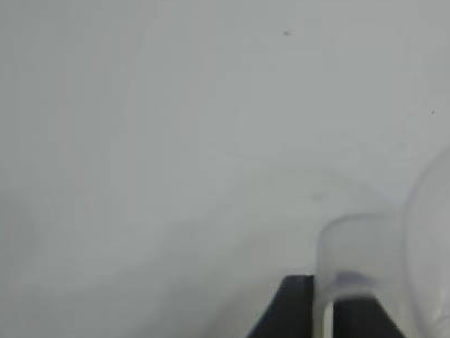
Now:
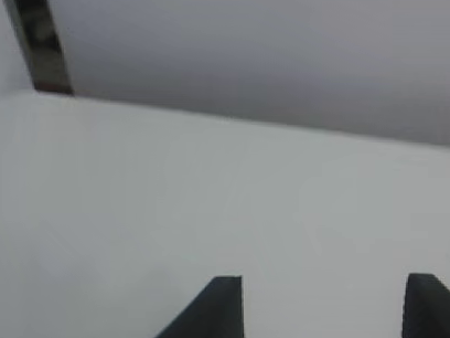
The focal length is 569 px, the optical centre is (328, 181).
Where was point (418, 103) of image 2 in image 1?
out of view
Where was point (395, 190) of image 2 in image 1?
out of view
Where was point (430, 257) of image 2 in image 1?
[232, 31]
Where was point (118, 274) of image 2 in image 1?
out of view
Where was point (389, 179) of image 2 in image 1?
out of view
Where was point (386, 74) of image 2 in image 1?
out of view
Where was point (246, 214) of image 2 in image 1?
out of view
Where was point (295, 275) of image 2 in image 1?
[64, 88]
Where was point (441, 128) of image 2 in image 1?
out of view
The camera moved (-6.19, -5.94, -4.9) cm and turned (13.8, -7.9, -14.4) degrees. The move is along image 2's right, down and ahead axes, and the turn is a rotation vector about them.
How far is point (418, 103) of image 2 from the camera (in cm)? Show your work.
In image 1: out of view, so can't triangulate
Estimated depth ≈ 50.7 cm
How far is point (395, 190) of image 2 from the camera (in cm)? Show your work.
In image 1: out of view, so can't triangulate
Estimated depth ≈ 42.0 cm
